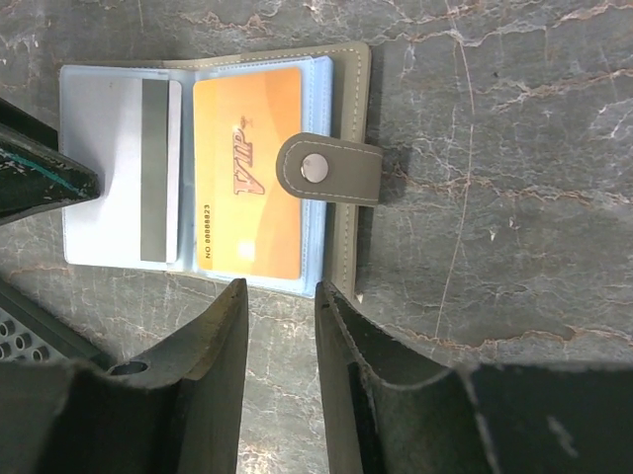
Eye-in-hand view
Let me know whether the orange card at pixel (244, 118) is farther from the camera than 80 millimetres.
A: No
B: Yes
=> B
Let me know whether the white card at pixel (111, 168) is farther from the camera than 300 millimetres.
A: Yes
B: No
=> B
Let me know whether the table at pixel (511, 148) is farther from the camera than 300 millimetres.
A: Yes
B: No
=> B
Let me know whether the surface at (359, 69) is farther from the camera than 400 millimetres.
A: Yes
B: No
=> B
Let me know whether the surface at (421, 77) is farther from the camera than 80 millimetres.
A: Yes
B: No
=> A
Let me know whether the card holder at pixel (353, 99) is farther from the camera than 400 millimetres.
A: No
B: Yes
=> A
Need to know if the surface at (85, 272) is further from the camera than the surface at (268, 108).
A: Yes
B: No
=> A
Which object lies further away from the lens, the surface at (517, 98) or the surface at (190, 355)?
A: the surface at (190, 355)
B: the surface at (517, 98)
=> B
